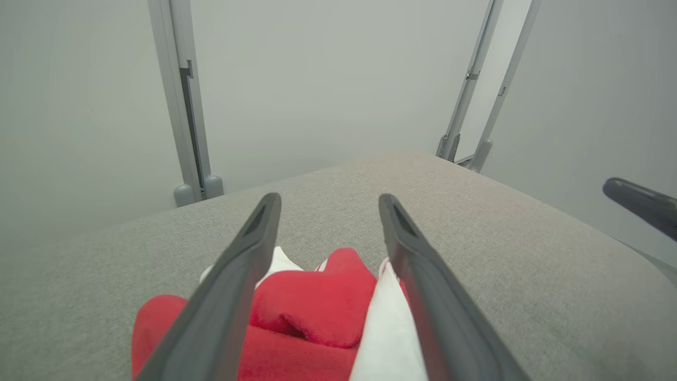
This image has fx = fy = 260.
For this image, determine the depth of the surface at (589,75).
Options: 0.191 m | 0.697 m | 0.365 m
0.697 m
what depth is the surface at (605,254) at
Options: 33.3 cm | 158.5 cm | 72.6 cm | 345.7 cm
33.3 cm
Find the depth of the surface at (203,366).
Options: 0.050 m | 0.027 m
0.050 m
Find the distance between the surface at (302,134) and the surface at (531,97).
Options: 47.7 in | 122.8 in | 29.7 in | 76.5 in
29.7 in
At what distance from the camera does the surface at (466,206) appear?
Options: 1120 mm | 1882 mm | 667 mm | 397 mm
397 mm
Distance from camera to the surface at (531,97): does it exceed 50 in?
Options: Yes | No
No
